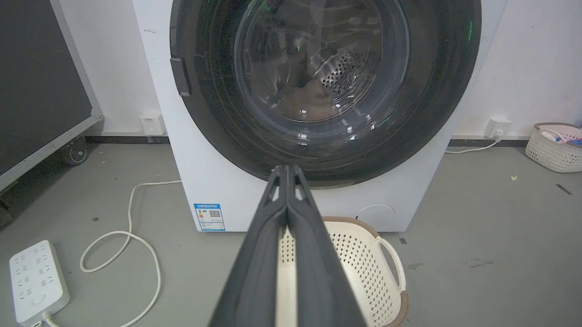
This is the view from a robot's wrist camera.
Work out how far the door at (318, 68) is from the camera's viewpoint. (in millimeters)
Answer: Its depth is about 432 mm.
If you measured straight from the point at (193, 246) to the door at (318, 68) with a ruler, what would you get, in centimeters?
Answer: Best guess: 58 cm.
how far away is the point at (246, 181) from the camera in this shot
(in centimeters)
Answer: I'd say 53 cm.
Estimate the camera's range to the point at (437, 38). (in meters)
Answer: The camera is 0.34 m from the point at (437, 38).
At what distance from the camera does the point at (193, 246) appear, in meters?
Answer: Roughly 0.63 m.
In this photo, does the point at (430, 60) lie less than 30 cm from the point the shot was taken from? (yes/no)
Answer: no
